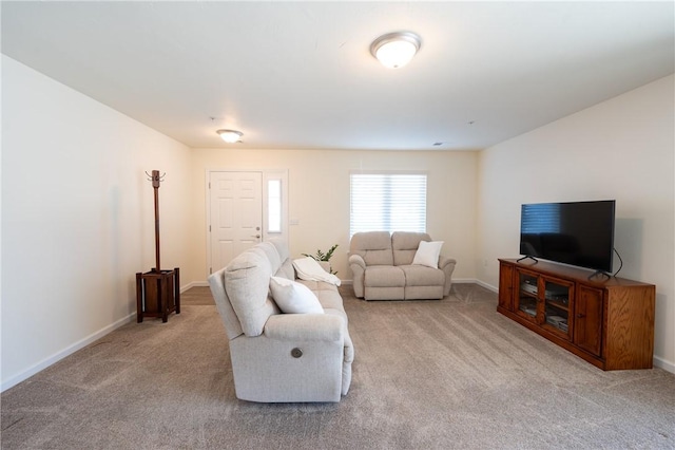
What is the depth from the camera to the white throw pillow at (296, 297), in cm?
193.6
